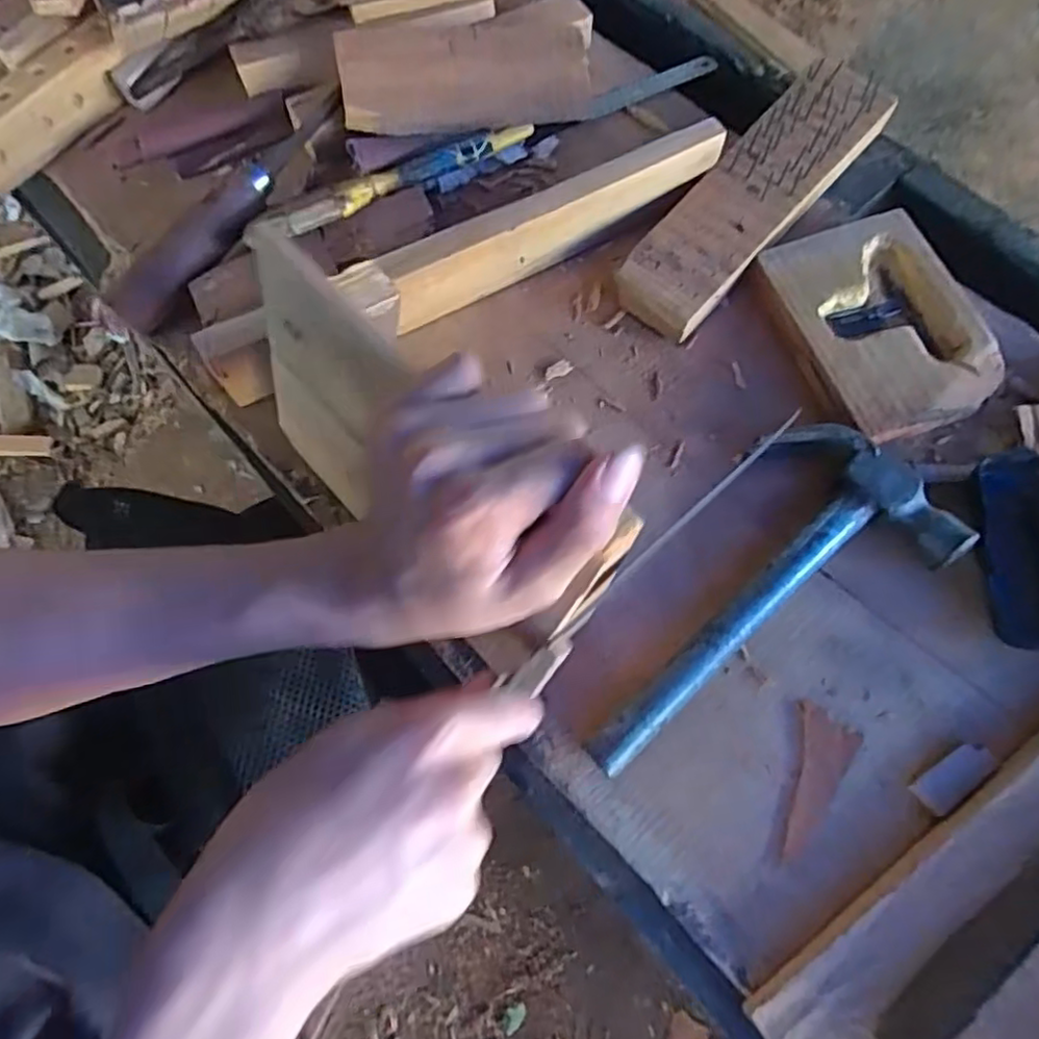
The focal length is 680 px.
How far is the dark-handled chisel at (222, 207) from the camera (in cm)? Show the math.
Endpoints: (334, 87), (112, 332)
Physical size: about 22.2 cm
Size in the image = sqrt((334 - 112)^2 + (332 - 87)^2) = 331 px
Distance from the camera = focal length * physical size / size in the image = 680 * 22.2 / 331 = 45.6 cm
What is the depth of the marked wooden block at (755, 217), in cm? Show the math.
Endpoints: (866, 76), (638, 319)
Physical size: about 22.6 cm
Size in the image = sqrt((866 - 638)^2 + (319 - 76)^2) = 333 px
Distance from the camera = focal length * physical size / size in the image = 680 * 22.6 / 333 = 46.2 cm
